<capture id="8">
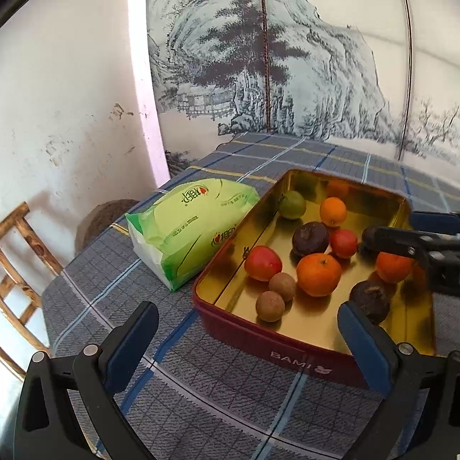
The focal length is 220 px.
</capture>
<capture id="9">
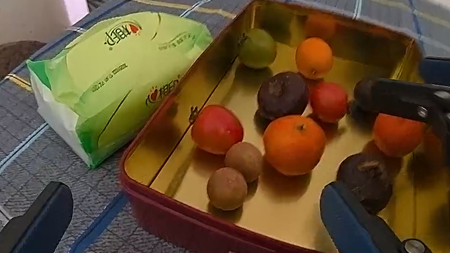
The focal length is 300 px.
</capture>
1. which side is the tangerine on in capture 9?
right
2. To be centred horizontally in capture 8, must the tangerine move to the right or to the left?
left
